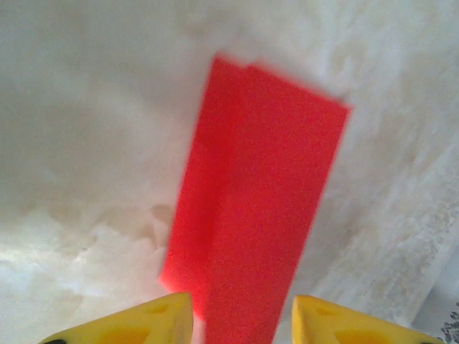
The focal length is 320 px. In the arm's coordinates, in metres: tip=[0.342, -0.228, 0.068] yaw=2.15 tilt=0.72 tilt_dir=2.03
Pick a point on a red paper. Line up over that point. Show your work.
Red paper: at (267, 138)
Spot straight below the gripper: (154, 225)
Gap right in the image: about 0.056 m
Gap up in the image: about 0.027 m
Image right, in the arm's axes = (cos(yaw), sin(yaw)) = (cos(2.15), sin(2.15)) = (-0.547, 0.837)
Image up, in the arm's axes = (-sin(yaw), cos(yaw)) = (-0.837, -0.547)
Move = gap right * image right + gap up * image up = 0.056 * (-0.547, 0.837) + 0.027 * (-0.837, -0.547) = (-0.053, 0.032) m
Goal = tip + move = (0.342, -0.228) + (-0.053, 0.032) = (0.289, -0.196) m
Distance to move = sqrt((-0.053)^2 + 0.032^2) = 0.062 m
Lined up to begin with (within 0.02 m)? 0.062 >= 0.02, so no
